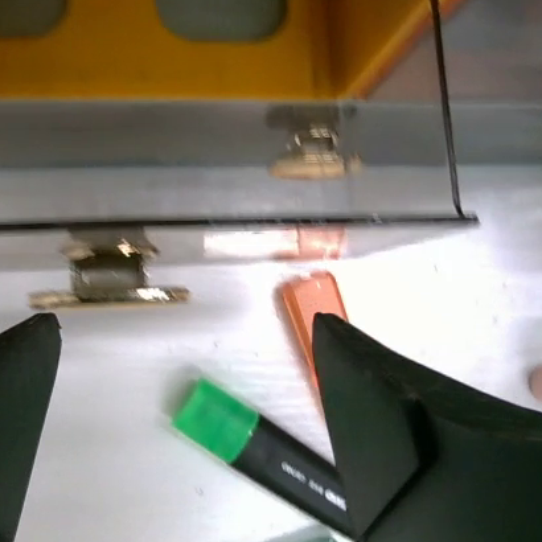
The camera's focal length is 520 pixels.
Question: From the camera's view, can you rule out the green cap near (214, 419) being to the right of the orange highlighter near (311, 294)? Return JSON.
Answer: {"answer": "yes"}

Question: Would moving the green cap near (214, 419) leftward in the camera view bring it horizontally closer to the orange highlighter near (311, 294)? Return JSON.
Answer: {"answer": "no"}

